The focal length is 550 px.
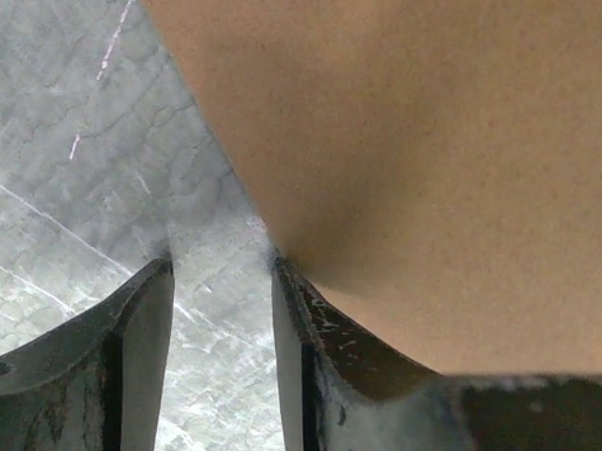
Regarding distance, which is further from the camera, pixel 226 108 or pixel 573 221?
pixel 573 221

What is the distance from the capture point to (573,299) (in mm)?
169

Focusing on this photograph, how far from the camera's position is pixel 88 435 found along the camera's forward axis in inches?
2.76

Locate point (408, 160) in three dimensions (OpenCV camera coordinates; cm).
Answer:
(2.6, -1.6, 13.7)

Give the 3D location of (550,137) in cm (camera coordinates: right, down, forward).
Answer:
(6.0, -2.1, 13.7)

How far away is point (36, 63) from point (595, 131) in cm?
13.2

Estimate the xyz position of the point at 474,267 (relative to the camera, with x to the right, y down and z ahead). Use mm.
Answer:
(48, 12, 159)

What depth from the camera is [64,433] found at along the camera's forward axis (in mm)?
61

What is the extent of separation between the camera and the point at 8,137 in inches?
4.85

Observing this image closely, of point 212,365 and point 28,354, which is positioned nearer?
point 28,354

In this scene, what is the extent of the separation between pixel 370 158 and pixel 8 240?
0.097 metres

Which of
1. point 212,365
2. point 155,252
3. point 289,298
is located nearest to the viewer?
point 289,298

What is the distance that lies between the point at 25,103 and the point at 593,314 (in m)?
0.169

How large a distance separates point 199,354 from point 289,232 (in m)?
0.053

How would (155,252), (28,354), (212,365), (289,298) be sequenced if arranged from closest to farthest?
(28,354), (289,298), (155,252), (212,365)

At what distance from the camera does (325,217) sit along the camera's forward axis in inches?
5.66

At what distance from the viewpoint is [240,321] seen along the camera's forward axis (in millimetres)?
163

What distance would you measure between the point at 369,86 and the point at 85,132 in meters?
0.067

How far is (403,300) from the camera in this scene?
0.535 feet

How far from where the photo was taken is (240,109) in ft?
0.411

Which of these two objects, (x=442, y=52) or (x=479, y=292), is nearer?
(x=442, y=52)

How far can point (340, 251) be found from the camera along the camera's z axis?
15.1cm

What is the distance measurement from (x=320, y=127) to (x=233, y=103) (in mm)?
21
